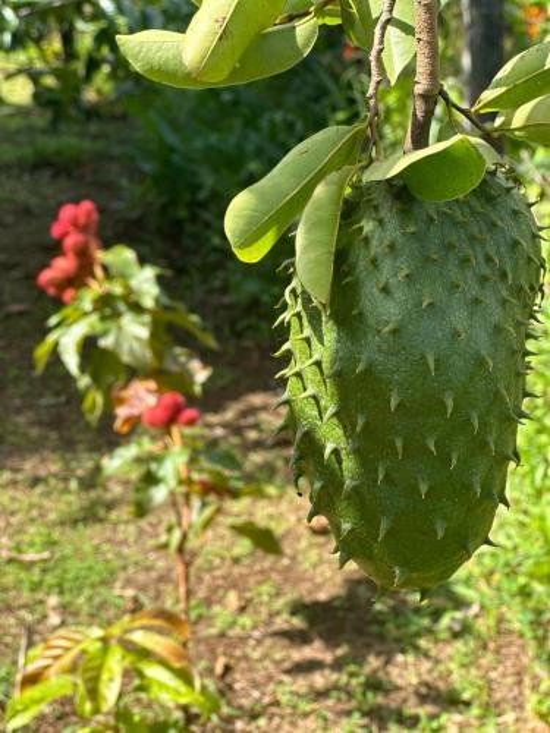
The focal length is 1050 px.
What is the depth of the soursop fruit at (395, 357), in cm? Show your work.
Endpoints: (489, 174), (426, 590)
True span ≈ 32.2 cm
Apparent span = √((489 − 426)² + (590 − 174)²) = 421 px
Distance from the camera = focal length × true span / apparent span = 1050 × 32.2 / 421 = 80.3 cm
